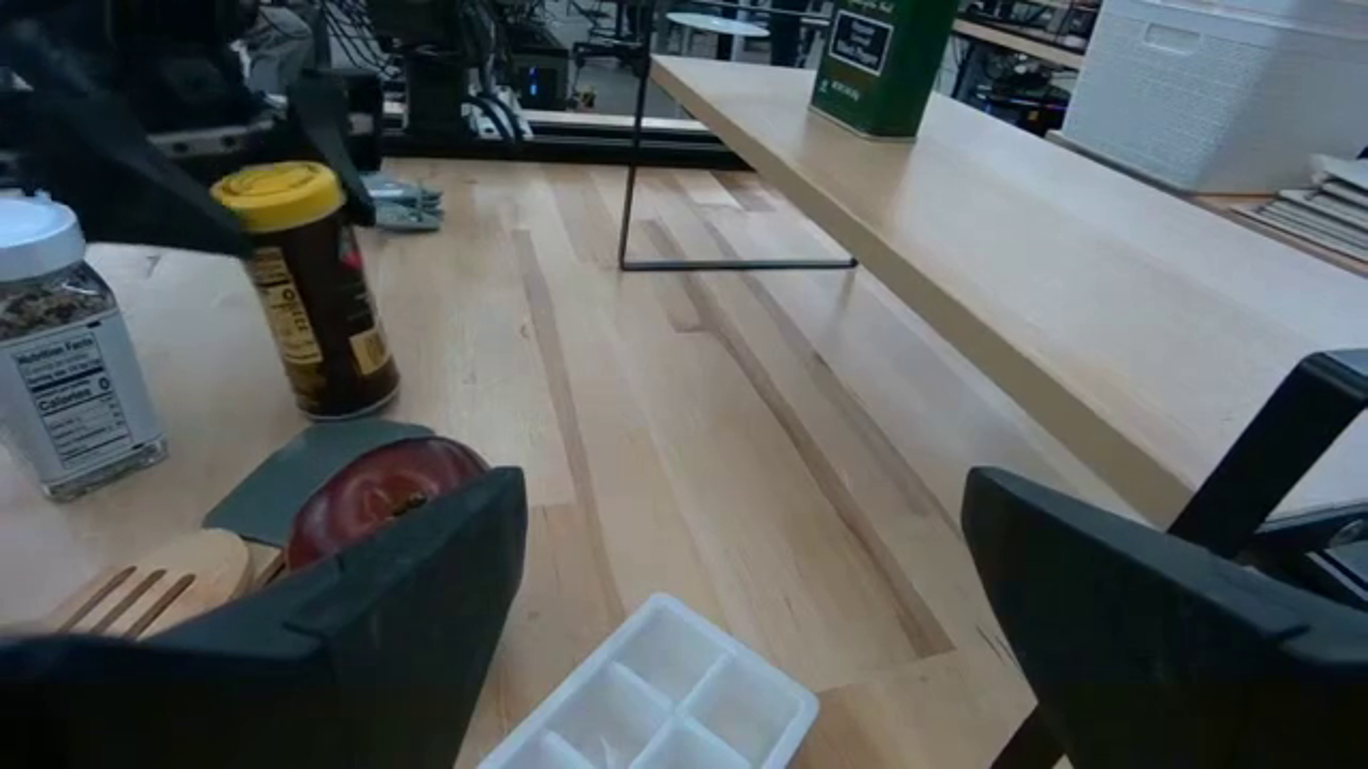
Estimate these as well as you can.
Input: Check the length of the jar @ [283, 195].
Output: 11.6 centimeters
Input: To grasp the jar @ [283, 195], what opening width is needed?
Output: 4.3 centimeters
